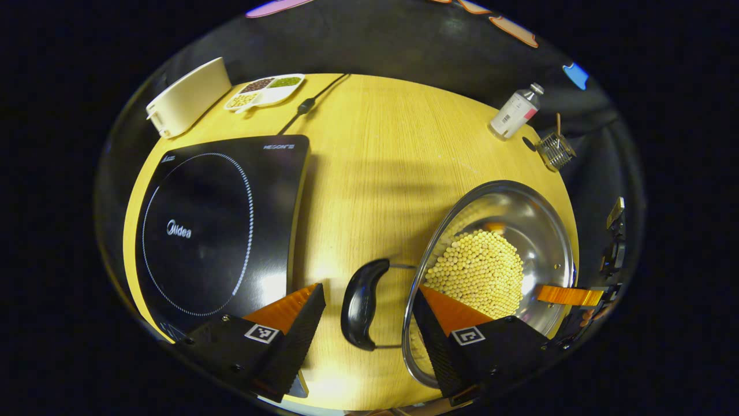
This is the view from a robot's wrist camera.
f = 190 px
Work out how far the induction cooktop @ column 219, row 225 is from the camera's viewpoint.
around 125 mm

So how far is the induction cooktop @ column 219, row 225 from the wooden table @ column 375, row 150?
around 212 mm

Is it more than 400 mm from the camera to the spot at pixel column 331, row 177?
no

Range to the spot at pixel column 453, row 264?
around 181 mm

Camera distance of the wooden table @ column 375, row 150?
around 238 mm

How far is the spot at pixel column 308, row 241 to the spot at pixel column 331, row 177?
around 89 mm

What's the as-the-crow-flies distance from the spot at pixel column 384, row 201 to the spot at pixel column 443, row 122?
around 222 mm

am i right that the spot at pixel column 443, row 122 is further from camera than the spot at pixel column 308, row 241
yes

